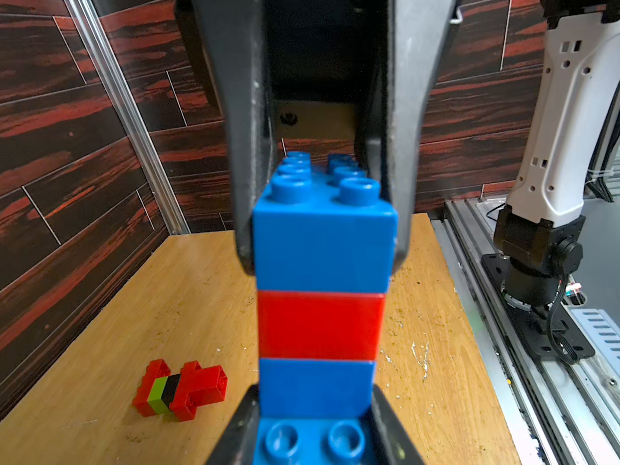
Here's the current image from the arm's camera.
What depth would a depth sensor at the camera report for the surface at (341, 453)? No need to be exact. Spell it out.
seven centimetres
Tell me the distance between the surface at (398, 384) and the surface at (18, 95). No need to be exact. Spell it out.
seventy-three centimetres
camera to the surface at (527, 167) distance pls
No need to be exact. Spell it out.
thirty-four centimetres
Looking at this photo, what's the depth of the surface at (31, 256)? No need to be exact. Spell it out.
forty-eight centimetres
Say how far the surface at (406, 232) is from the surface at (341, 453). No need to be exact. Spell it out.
five centimetres
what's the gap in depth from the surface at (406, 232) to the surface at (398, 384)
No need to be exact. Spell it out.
thirty-one centimetres
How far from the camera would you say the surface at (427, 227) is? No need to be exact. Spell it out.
sixty-five centimetres
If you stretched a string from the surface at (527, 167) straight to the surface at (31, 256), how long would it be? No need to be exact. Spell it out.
seventy-four centimetres
